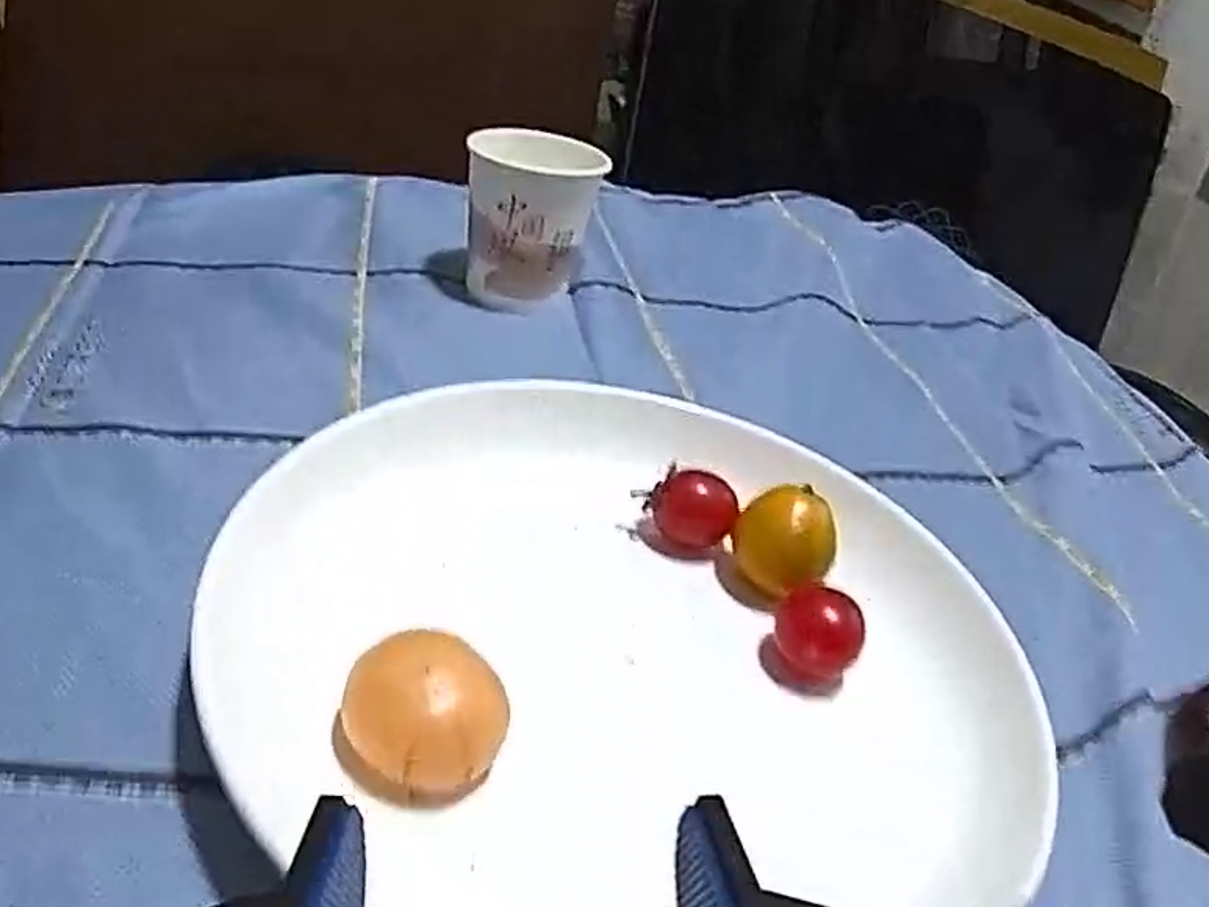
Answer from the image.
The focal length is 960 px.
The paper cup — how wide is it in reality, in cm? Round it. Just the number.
6

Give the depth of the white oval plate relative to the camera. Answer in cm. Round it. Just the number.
27

